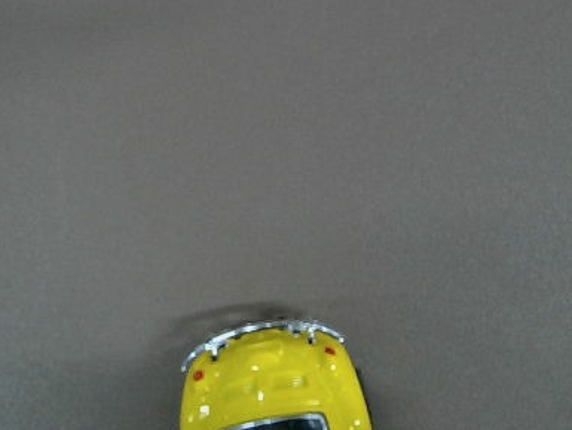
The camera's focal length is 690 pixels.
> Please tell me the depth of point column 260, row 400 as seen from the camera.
0.160 m or so.
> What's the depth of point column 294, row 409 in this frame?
It's about 0.158 m away.
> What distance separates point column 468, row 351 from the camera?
About 0.187 m from the camera.
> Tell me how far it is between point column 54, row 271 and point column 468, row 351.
It comes to 0.115 m.
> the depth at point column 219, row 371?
It's 0.168 m away.
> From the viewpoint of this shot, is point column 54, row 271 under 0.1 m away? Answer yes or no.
no
